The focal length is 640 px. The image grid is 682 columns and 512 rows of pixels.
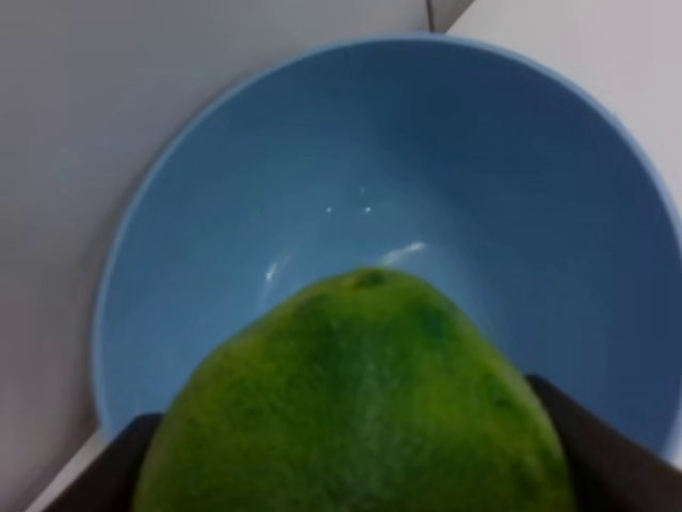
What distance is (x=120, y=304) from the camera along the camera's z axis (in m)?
0.253

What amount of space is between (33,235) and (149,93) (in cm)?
6.7

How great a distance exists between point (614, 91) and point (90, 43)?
9.65 inches

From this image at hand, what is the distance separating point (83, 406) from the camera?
0.322m

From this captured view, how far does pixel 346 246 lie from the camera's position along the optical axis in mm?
312

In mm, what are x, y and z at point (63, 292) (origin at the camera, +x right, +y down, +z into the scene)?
(-116, 13, 267)

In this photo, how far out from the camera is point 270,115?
0.908 feet

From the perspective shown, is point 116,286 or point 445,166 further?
point 445,166

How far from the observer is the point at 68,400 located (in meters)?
0.316

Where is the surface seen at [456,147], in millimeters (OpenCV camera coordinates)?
(49, -50, 288)

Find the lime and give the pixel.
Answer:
(357, 412)

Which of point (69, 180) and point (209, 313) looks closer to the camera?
point (69, 180)

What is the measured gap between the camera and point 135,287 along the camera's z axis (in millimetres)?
259

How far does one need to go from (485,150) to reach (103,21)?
15.8 centimetres

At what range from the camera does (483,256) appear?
0.293 metres

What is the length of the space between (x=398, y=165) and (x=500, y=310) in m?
0.082

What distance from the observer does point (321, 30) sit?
292mm
